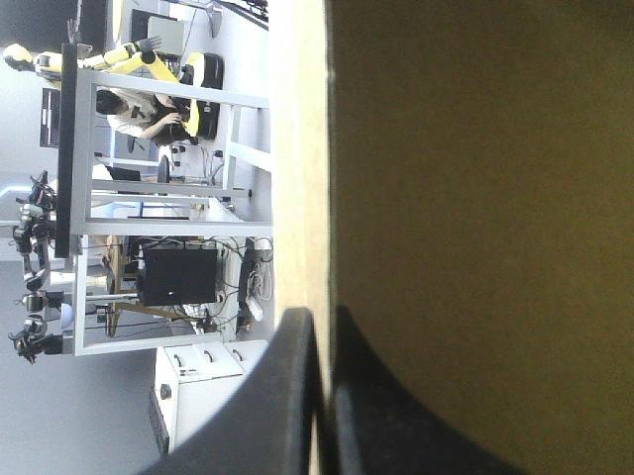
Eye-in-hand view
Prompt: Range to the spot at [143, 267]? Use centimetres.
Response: around 306 cm

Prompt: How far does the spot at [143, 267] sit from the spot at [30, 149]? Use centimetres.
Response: around 226 cm

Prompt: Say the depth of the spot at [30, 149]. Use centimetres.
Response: around 448 cm

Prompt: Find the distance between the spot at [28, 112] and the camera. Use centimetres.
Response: around 443 cm

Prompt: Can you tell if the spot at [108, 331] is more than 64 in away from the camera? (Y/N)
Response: Y

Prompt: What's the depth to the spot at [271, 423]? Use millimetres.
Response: around 71 mm

